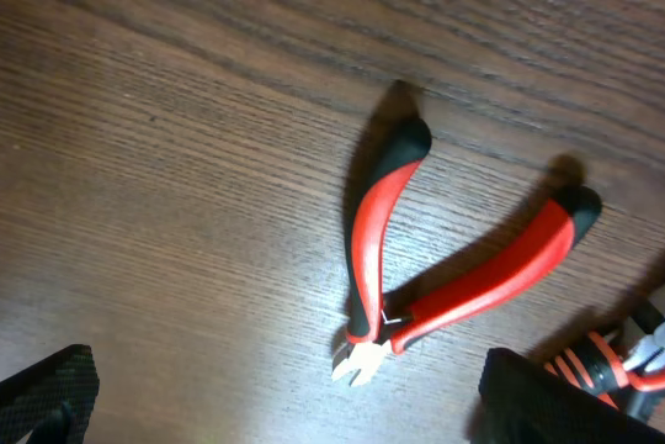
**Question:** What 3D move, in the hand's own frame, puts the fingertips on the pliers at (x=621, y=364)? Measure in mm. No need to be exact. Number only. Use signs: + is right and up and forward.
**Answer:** [118, -33, 36]

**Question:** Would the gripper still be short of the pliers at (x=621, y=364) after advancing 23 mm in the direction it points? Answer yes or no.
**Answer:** yes

